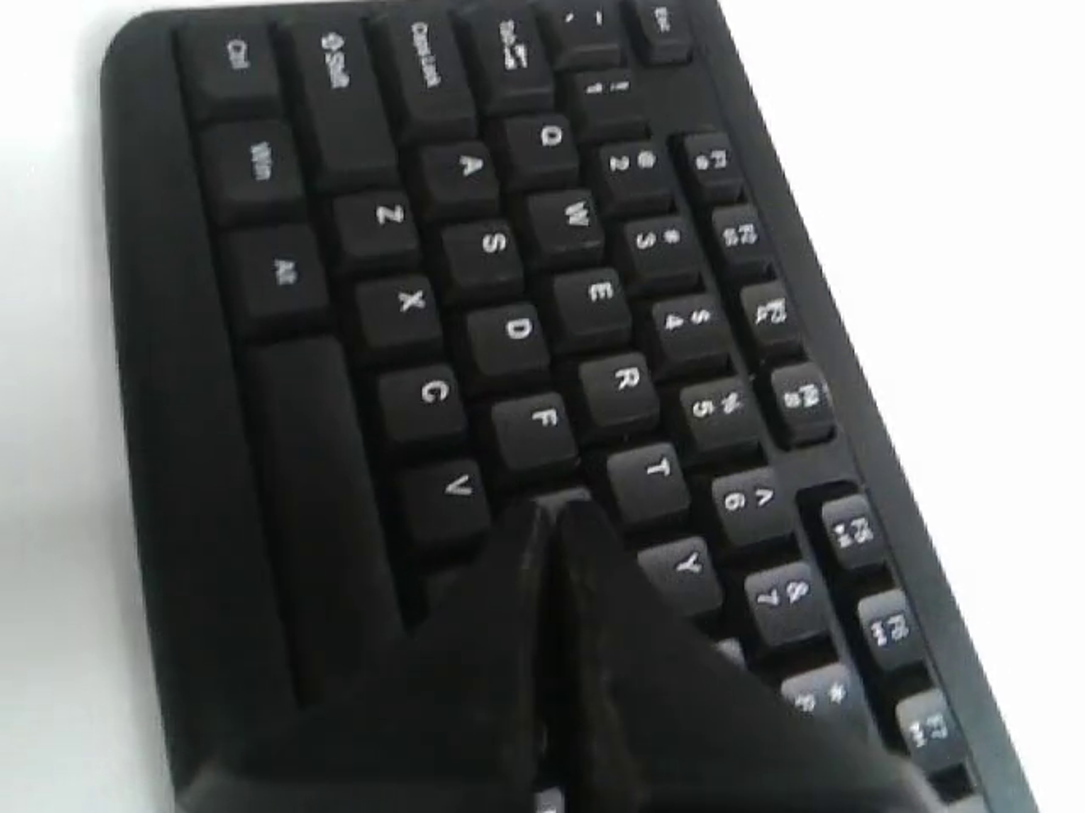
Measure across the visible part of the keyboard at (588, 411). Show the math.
Real size ≈ 14.7 cm
Edge pixels: (127, 432), (871, 399)
Apparent size = sqrt((871 - 127)^2 + (432 - 399)^2) = 745 px
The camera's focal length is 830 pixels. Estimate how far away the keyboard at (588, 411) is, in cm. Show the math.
Depth = focal length * real size / apparent size = 830 * 14.7 / 745 = 16.4 cm
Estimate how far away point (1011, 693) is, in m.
0.19
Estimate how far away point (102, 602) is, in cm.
14.8
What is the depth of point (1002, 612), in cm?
19.5
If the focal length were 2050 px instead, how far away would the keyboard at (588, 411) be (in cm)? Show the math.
Depth = focal length * real size / apparent size = 2050 * 14.7 / 745 = 40.4 cm
